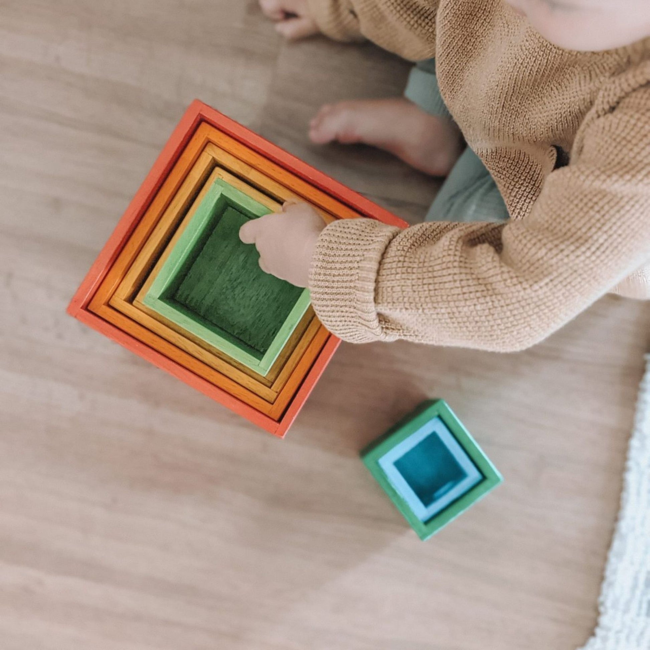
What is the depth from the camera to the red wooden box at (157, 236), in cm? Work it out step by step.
Edge pixels: (122, 214), (340, 343)
Real size across the line of sight ≈ 22.3 cm
Apparent size = √((340 - 122)² + (343 - 214)²) = 253 px
Focal length ≈ 540 px
Depth = focal length · real size / apparent size = 540 · 22.3 / 253 = 47.6 cm
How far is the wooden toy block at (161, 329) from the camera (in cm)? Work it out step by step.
Edge pixels: (121, 252), (303, 362)
Real size across the line of sight ≈ 19.3 cm
Apparent size = √((303 - 121)² + (362 - 252)²) = 213 px
Depth = focal length · real size / apparent size = 540 · 19.3 / 213 = 48.9 cm
